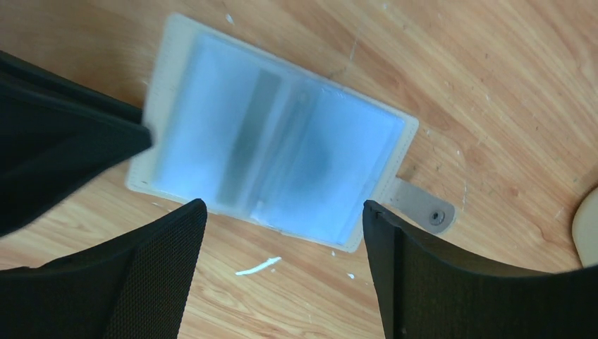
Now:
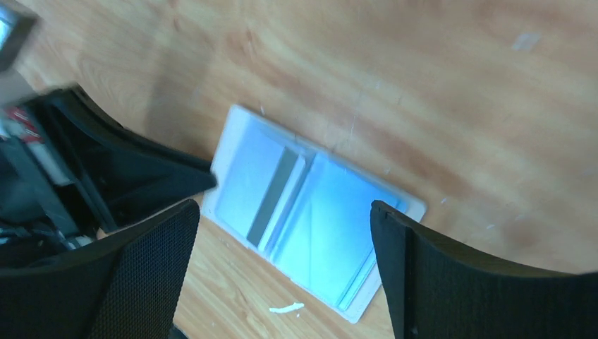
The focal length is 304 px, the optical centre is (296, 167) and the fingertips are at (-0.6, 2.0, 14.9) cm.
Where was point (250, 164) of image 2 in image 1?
[207, 102]
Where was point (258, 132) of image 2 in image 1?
[220, 51]
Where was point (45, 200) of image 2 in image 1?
out of view
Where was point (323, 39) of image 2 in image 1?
out of view
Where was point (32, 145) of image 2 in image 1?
out of view
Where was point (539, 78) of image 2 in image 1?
[518, 18]
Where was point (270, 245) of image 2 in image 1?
[252, 201]
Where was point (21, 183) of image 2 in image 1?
out of view
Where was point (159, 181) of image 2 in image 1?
[62, 144]
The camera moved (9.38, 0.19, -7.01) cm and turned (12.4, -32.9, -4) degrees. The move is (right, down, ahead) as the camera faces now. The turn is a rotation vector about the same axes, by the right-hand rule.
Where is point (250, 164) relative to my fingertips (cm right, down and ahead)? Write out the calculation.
Match in image 1: (207, 102)
Lens distortion: small
With the camera's turn undone = (207, 102) rotated by (-12.4, 32.9, 4) degrees = (389, 171)
Disparity in x = 389 - 250 = 139 px
Pixels from centre = 389 - 296 = 93 px
Depth = (focal length * move right - pixels from centre * move ahead) / disparity = (304 * 9.38 - 93 * (-7.01)) / 139 = (2851.52 - (-651.93)) / 139 = 3503.45 / 139 = 25.2 cm
Right of the camera = (x - centre x) * depth / focal length = (250 - 296) * 25.2 / 304 = -3.8 cm
Down from the camera = (y - centre y) * depth / focal length = (164 - 167) * 25.2 / 304 = -0.2 cm
From the fingertips = (right, down, depth) - fingertips = (-3.8, -0.2, 25.2) - (-0.6, 2.0, 14.9) = (-3.2, -2.2, 10.3) cm
Would closing now pinch that exact spot? no
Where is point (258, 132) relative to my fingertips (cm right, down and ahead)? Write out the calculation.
Match in image 1: (220, 51)
Lens distortion: small
With the camera's turn undone = (220, 51) rotated by (-12.4, 32.9, 4) degrees = (406, 122)
Disparity in x = 406 - 258 = 148 px
Pixels from centre = 406 - 296 = 110 px
Depth = (focal length * move right - pixels from centre * move ahead) / disparity = (304 * 9.38 - 110 * (-7.01)) / 148 = (2851.52 - (-771.1)) / 148 = 3622.62 / 148 = 24.5 cm
Right of the camera = (x - centre x) * depth / focal length = (258 - 296) * 24.5 / 304 = -3.1 cm
Down from the camera = (y - centre y) * depth / focal length = (132 - 167) * 24.5 / 304 = -2.8 cm
From the fingertips = (right, down, depth) - fingertips = (-3.1, -2.8, 24.5) - (-0.6, 2.0, 14.9) = (-2.5, -4.8, 9.6) cm
Would closing now pinch that exact spot? no
